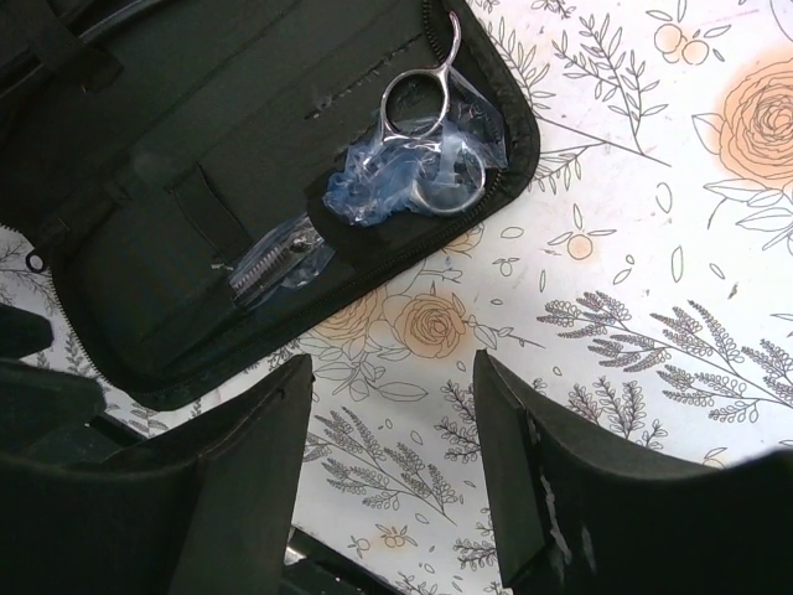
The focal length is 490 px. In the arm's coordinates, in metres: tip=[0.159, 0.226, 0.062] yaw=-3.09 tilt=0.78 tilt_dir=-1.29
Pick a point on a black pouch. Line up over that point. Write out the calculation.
Black pouch: pixel (171, 129)
Spot straight below the gripper: (421, 335)
Error right in the picture ≈ -0.106 m
Error up in the picture ≈ 0.085 m
Picture right, in the arm's axes = (cos(yaw), sin(yaw)) = (cos(-3.09), sin(-3.09)) = (-0.999, -0.052)
Picture up, in the arm's axes = (-sin(yaw), cos(yaw)) = (0.052, -0.999)
Move = error right × picture right + error up × picture up = -0.106 × (-0.999, -0.052) + 0.085 × (0.052, -0.999) = (0.110, -0.079) m
Goal = tip + move = (0.159, 0.226) + (0.110, -0.079) = (0.269, 0.147) m
Distance to move = √(0.110² + (-0.079)²) = 0.135 m
Already lined up (within 0.02 m)? 0.135 ≥ 0.02, so no
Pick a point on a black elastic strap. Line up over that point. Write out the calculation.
Black elastic strap: pixel (92, 68)
Spot straight below the gripper: (421, 335)
Error right in the picture ≈ -0.124 m
Error up in the picture ≈ 0.104 m
Picture right, in the arm's axes = (cos(yaw), sin(yaw)) = (cos(-3.09), sin(-3.09)) = (-0.999, -0.052)
Picture up, in the arm's axes = (-sin(yaw), cos(yaw)) = (0.052, -0.999)
Move = error right × picture right + error up × picture up = -0.124 × (-0.999, -0.052) + 0.104 × (0.052, -0.999) = (0.129, -0.097) m
Goal = tip + move = (0.159, 0.226) + (0.129, -0.097) = (0.288, 0.129) m
Distance to move = √(0.129² + (-0.097)²) = 0.161 m
Already lined up (within 0.02 m)? 0.161 ≥ 0.02, so no
